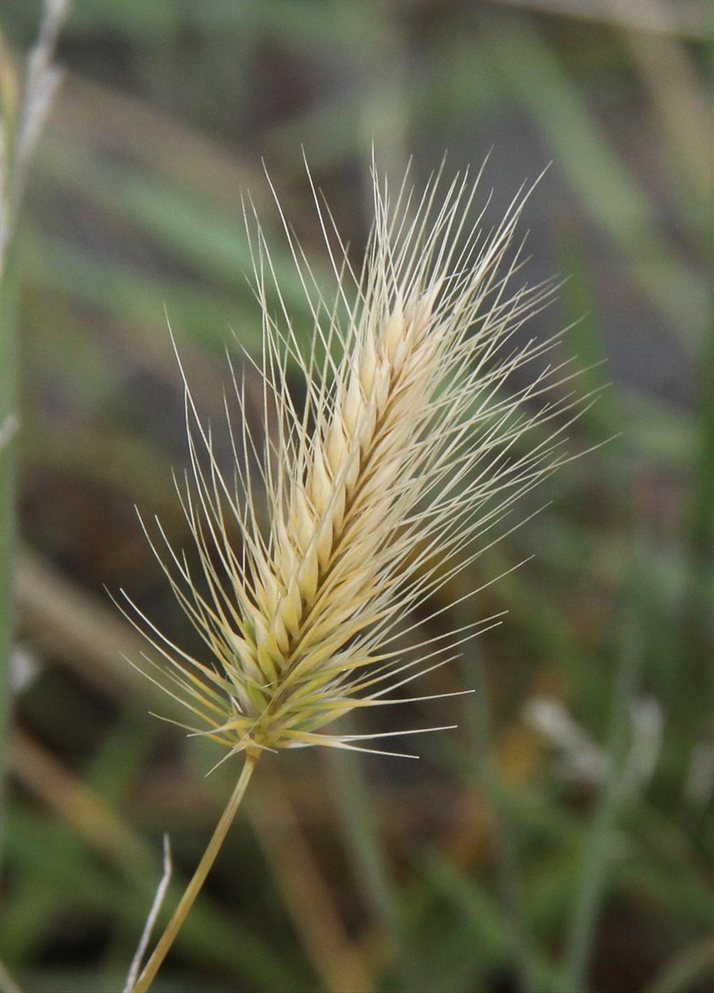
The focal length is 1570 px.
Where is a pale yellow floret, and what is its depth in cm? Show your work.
Location: (362, 477)
Opposite edges: (231, 747), (520, 199)
Size in pixels = √((520 − 231)² + (747 − 199)²) = 620 px
Real size ≈ 6.2 cm
Distance from the camera = focal length × real size ÷ size in pixels = 1570 × 6.2 ÷ 620 = 15.7 cm
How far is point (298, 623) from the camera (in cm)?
15.3
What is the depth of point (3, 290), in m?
0.191
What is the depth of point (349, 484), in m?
0.151
